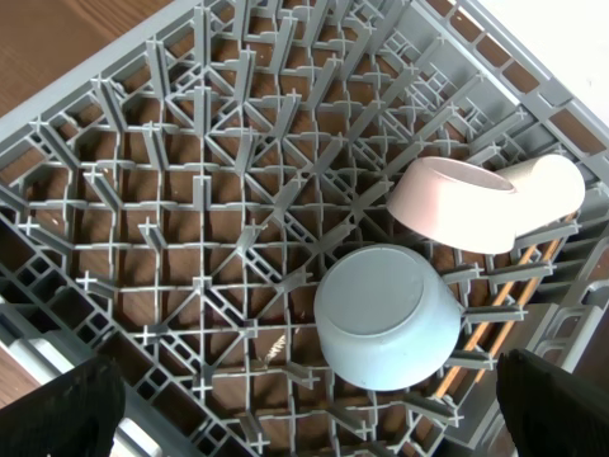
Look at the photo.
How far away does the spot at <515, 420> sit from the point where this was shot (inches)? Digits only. 3.2
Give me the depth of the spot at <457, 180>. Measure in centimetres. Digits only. 33.0
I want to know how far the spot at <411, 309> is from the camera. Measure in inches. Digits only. 11.6
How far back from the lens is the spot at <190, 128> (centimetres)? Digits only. 40.7
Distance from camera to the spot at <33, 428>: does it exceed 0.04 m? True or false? true
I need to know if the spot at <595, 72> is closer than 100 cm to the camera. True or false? true
